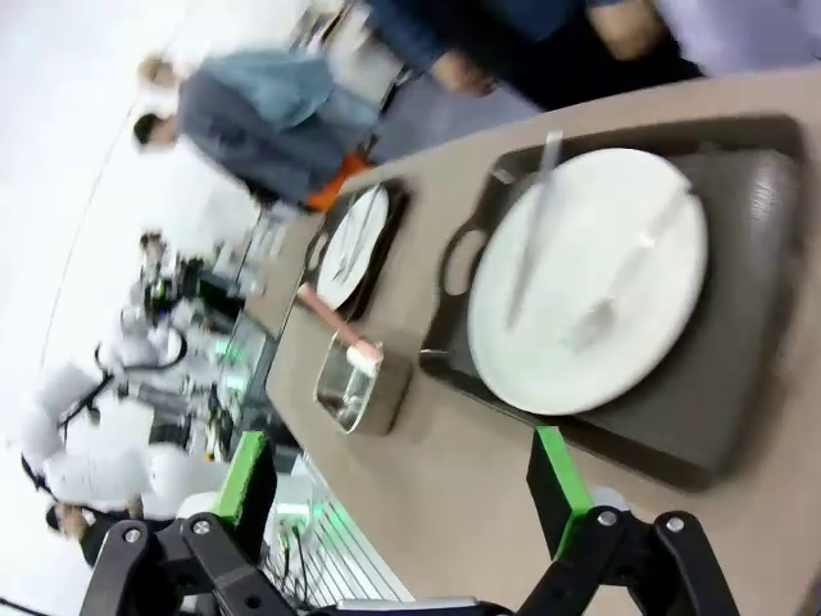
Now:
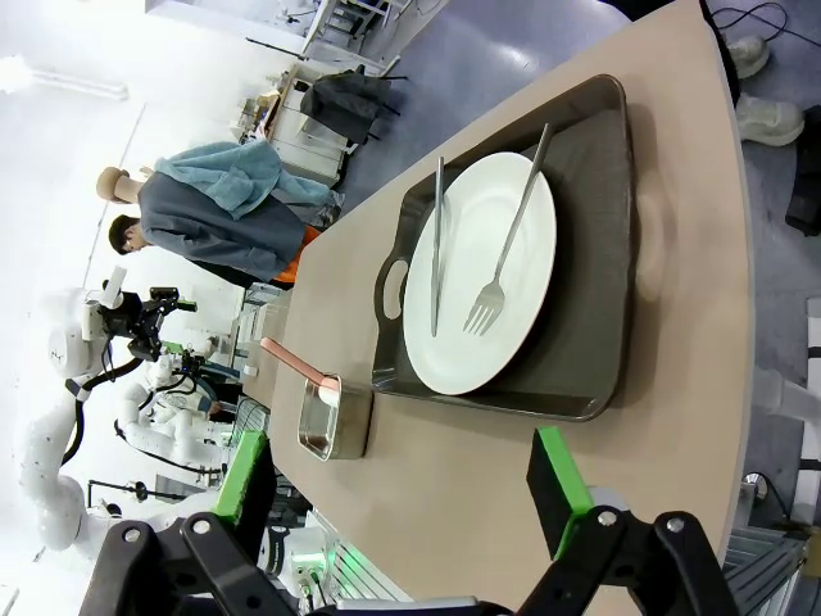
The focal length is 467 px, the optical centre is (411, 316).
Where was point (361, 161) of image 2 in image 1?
[410, 94]
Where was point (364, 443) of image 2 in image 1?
[392, 421]
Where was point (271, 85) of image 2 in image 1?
[334, 2]
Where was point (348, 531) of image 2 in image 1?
[353, 508]
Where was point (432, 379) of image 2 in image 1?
[500, 384]
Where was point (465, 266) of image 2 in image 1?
[565, 265]
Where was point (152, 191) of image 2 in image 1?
[193, 89]
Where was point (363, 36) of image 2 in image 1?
out of view
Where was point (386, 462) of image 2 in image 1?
[416, 450]
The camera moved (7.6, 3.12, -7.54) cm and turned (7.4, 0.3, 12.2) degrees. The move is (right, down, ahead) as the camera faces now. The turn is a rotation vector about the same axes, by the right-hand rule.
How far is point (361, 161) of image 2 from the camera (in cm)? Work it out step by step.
Match in image 1: (410, 94)
Lens distortion: too large to triangulate
Depth by eye ≈ 396.3 cm
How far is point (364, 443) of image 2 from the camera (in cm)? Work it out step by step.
Match in image 1: (392, 421)
Lens distortion: small
Without the rotation = (392, 421) rotated by (-7.4, -0.3, -12.2) degrees = (419, 488)
Disparity in x = 419 − 364 = 55 px
Pixels from centre = 419 − 411 = 8 px
Depth = (focal length × move right − pixels from centre × move ahead) / disparity = (467 × 7.6 − 8 × (-7.54)) / 55 = (3549.2 − (-60.32)) / 55 = 3609.52 / 55 = 65.6 cm
